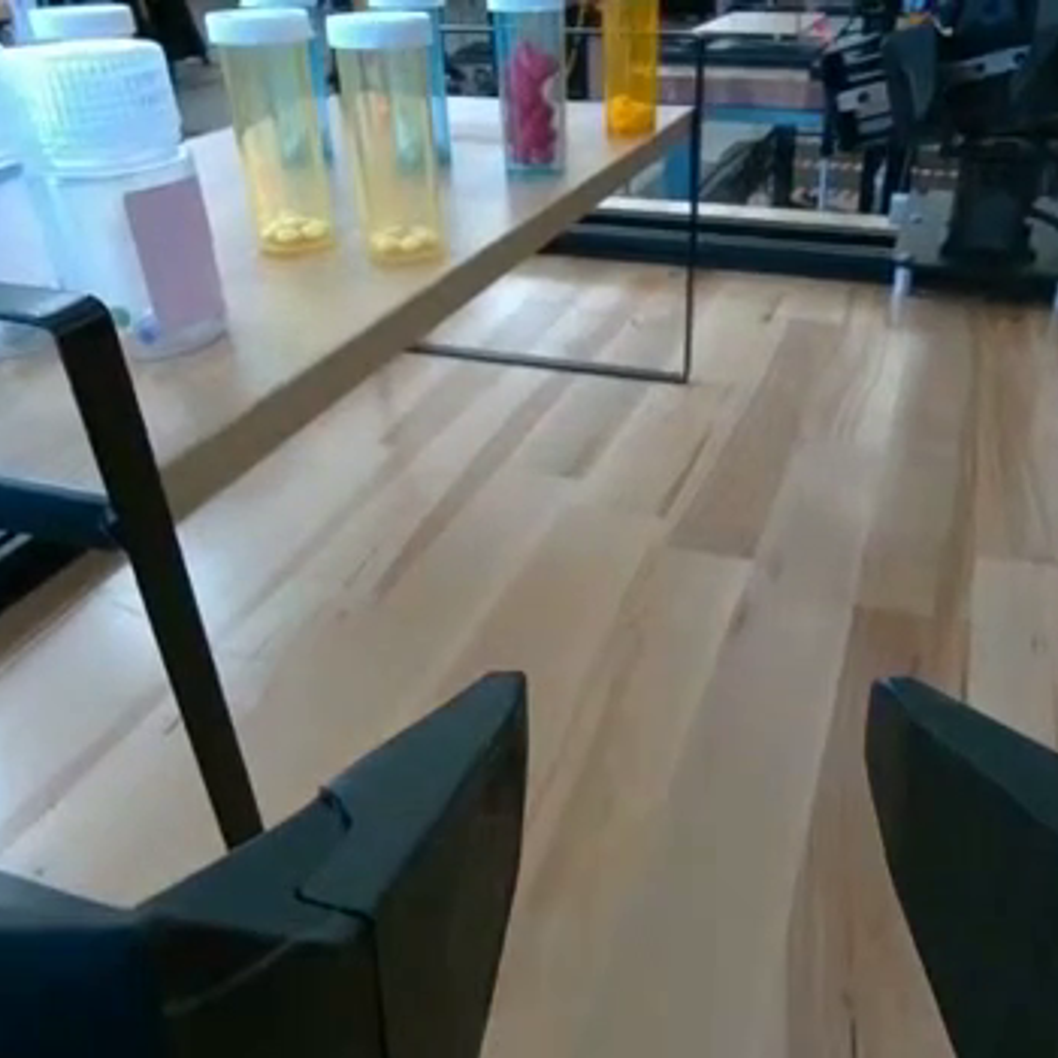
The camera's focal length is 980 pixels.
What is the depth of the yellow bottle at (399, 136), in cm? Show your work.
Real span ≈ 2.2 cm
Edge pixels: (349, 139), (434, 134)
Apparent span = sqrt((434 - 349)^2 + (139 - 134)^2) = 85 px
Distance from the camera = focal length * real span / apparent span = 980 * 2.2 / 85 = 25.4 cm
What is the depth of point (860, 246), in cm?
72.0
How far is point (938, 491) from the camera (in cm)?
45.3
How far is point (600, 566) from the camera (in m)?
0.403
